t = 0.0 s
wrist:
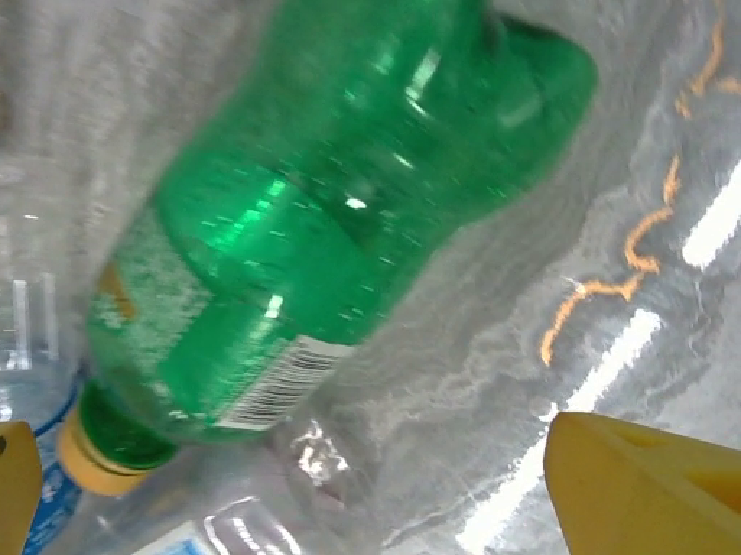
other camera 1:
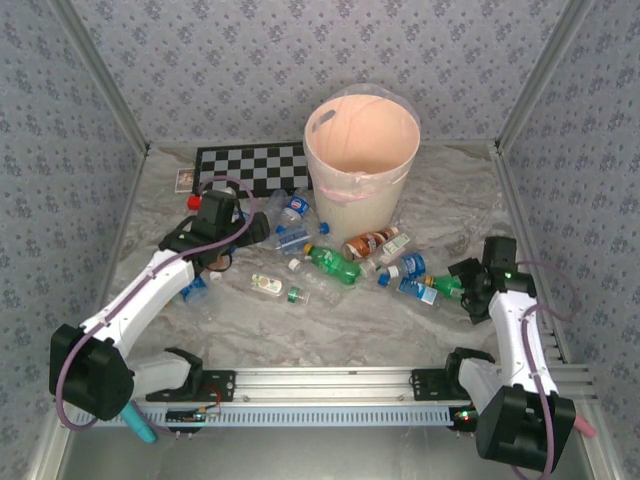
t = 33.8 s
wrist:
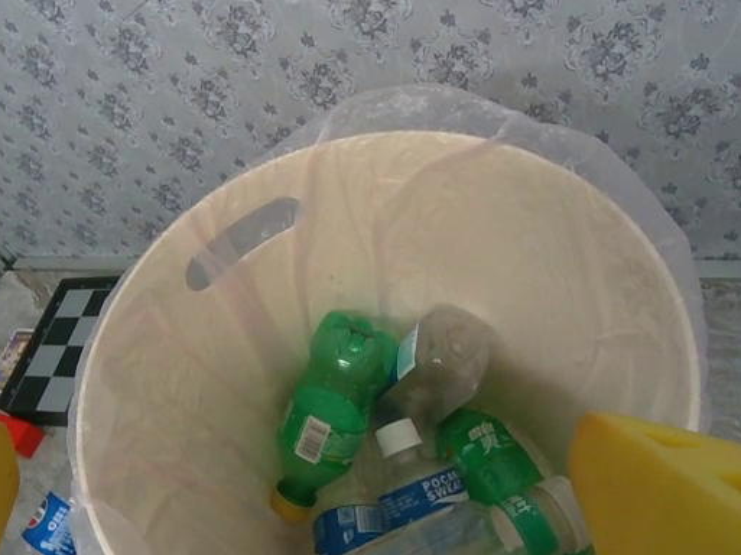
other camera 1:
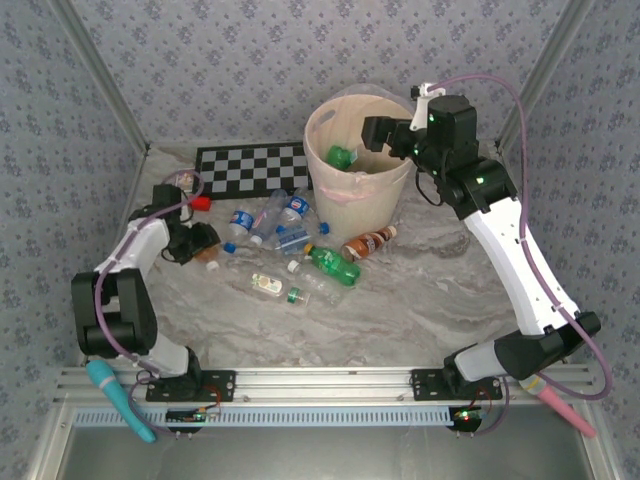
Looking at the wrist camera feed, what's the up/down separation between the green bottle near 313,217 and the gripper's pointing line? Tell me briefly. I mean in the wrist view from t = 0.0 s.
Around 3.2 centimetres up, I think.
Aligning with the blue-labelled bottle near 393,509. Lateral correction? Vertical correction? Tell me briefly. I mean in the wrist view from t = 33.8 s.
That's 7.4 centimetres to the right and 26.6 centimetres down.
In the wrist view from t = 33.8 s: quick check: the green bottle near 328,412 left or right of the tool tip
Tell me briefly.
Right!
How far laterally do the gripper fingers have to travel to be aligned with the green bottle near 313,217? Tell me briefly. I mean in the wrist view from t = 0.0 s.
Around 0.4 centimetres to the right.
